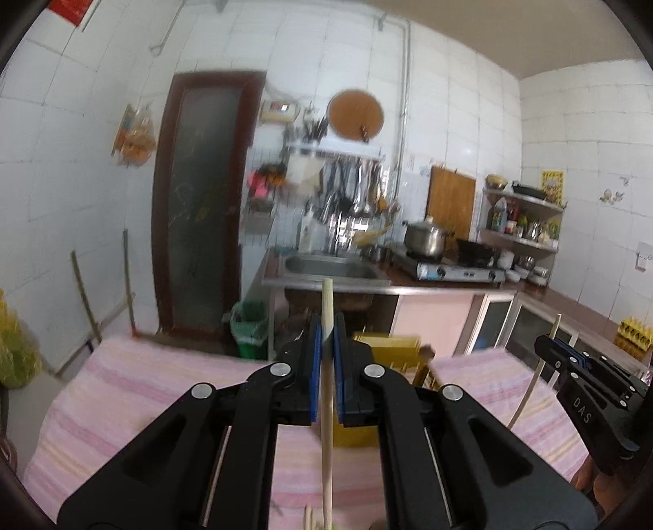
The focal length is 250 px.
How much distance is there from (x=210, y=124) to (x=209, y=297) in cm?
113.7

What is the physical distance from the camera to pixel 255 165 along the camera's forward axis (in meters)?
1.387

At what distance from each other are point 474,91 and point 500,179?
0.793 meters

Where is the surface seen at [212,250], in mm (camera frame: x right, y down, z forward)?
(-727, -59, 1495)

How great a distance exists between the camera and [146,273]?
56.37 inches

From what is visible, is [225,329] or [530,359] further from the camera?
[225,329]

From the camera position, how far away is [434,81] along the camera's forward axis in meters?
1.412

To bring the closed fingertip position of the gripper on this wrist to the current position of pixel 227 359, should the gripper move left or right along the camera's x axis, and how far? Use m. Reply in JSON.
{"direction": "left", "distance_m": 0.204}

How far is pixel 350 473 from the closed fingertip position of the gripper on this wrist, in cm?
29.1

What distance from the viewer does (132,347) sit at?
0.395m

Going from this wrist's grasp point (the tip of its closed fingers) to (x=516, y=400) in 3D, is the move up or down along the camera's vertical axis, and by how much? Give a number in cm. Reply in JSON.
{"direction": "down", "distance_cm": 27.5}

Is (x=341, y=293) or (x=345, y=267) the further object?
(x=345, y=267)

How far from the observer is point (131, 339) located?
1.371 feet

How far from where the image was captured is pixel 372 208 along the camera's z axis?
1.499 metres

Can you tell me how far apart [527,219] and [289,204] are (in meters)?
1.858

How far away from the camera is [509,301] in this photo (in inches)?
50.69

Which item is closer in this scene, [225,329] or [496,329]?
[496,329]

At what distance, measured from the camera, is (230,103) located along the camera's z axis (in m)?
1.271

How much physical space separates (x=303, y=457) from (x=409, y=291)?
93.4 centimetres

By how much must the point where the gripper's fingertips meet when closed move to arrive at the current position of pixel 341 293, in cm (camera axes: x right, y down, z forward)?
(6.9, 12.1, 100.5)

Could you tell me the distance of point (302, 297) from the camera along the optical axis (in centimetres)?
115.0

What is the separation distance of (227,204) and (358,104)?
103.6 centimetres

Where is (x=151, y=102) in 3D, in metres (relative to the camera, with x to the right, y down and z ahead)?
(-1.169, -1.047, 1.131)

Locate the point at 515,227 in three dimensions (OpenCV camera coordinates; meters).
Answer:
(1.456, -0.247, 1.532)

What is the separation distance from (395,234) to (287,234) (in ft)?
2.303
